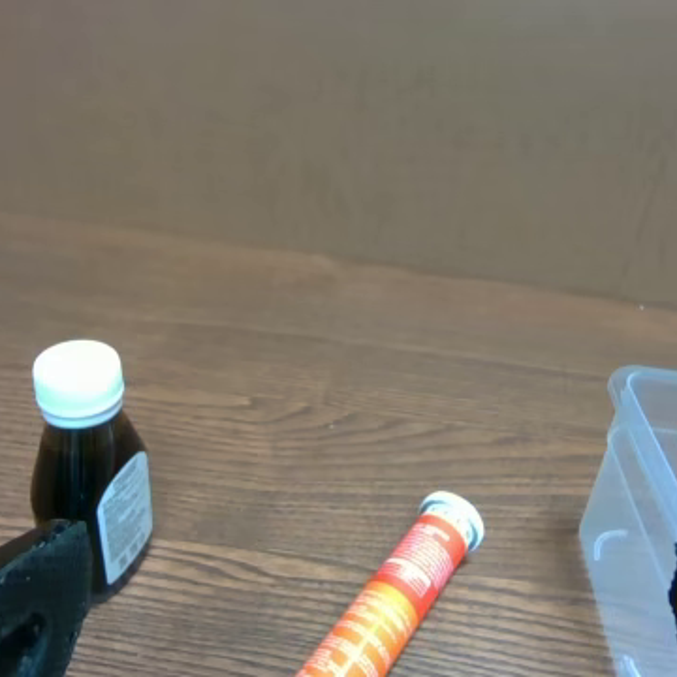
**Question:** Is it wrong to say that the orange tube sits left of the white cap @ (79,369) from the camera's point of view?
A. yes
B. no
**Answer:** A. yes

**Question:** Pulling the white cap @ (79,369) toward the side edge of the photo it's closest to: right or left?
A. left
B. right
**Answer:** A. left

